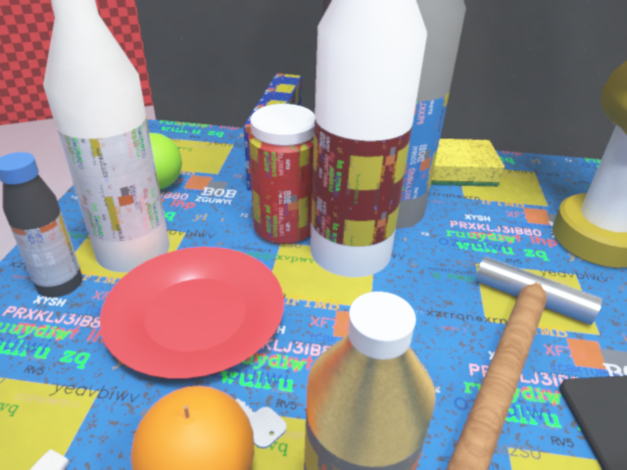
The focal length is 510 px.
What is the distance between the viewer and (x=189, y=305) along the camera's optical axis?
0.481m

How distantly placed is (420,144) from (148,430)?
14.49 inches

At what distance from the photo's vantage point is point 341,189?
46.4 centimetres

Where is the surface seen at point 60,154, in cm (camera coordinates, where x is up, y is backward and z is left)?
(34.5, -219.2, 108.1)

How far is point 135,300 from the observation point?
47.6 cm

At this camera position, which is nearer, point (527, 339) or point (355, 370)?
point (355, 370)

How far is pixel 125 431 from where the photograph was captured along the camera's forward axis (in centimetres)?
38.3

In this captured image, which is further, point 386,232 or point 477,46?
point 477,46

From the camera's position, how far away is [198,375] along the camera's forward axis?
1.331ft

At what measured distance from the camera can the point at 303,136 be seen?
0.487m

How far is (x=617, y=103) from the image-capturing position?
0.490 metres

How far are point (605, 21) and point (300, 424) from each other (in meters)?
0.685

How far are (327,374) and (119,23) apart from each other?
97.53 inches

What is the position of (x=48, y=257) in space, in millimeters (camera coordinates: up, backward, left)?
(-20, -461, 238)

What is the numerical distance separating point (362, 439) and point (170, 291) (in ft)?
0.987

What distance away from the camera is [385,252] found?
1.712ft

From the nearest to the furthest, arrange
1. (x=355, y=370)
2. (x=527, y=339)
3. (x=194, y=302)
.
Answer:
(x=355, y=370) → (x=527, y=339) → (x=194, y=302)

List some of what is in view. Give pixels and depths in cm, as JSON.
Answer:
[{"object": "jar", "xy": [282, 171], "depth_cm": 50.1}, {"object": "hammer", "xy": [512, 353], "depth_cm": 41.9}, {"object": "bottle", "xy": [38, 226], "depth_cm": 44.1}]
